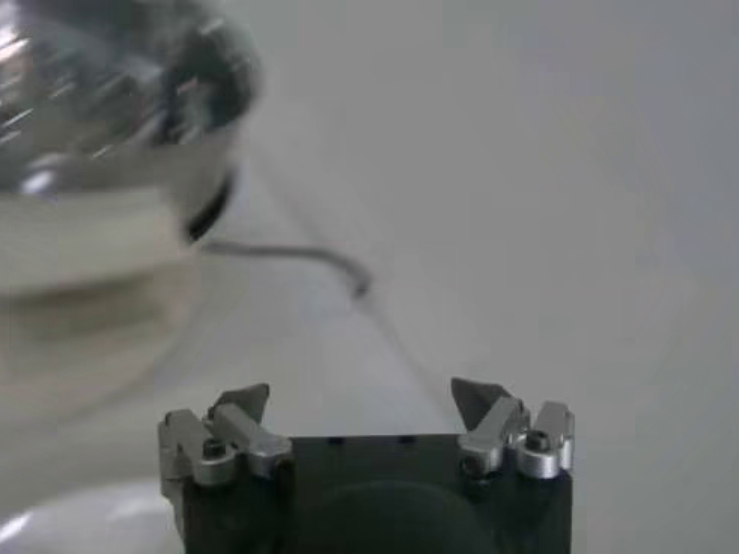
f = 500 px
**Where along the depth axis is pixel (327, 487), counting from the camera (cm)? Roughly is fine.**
Approx. 14 cm.

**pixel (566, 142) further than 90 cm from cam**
No.

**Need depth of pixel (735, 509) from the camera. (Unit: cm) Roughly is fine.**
Approx. 33 cm.

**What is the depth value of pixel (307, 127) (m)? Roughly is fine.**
Approx. 0.53 m.

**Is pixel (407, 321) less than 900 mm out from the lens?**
Yes.

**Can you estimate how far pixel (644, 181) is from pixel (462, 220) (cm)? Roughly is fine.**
Approx. 14 cm.

